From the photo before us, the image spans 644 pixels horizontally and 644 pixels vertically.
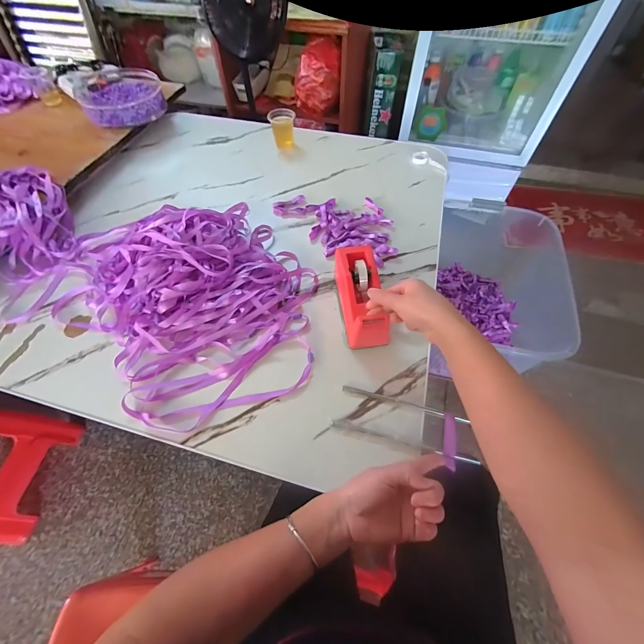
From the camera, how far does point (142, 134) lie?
0.77 m

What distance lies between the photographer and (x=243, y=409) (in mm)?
397

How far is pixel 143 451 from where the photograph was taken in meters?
1.07

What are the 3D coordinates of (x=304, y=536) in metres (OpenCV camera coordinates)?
(-0.018, 0.212, 0.289)

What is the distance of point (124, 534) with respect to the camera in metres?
0.92

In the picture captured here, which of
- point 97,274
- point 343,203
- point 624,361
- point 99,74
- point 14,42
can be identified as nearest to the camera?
point 97,274

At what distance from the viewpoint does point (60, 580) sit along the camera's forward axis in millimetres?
882

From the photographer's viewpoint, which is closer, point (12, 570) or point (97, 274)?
point (97, 274)

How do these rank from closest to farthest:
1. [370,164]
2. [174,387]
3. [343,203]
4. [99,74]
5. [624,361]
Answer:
[174,387] → [343,203] → [370,164] → [99,74] → [624,361]

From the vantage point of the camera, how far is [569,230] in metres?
1.79

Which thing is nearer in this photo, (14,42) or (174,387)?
(174,387)

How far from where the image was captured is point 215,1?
940mm

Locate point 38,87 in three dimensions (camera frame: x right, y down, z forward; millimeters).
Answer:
(-799, -659, 819)

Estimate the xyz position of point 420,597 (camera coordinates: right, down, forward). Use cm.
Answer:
(14.3, 40.2, 42.4)

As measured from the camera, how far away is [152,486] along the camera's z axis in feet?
3.29

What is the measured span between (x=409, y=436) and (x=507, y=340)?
0.64 metres

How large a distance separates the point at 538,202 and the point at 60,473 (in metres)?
2.83

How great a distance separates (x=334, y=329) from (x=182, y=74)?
2.27m

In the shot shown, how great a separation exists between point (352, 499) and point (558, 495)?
0.18 metres

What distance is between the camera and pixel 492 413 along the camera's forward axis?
0.27m

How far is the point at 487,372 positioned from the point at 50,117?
48.69 inches

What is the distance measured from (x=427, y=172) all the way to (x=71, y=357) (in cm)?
77.7

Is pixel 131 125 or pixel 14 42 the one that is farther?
pixel 14 42
